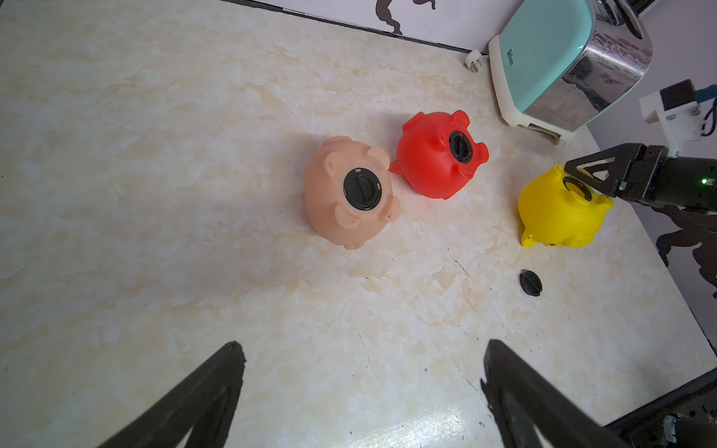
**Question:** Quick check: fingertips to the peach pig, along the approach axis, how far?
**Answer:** For the fingertips to be even with the peach pig, the arm must advance 0.177 m.

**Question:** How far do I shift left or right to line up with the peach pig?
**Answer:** The lateral offset of the peach pig from the gripper fingertips is 0.013 m left.

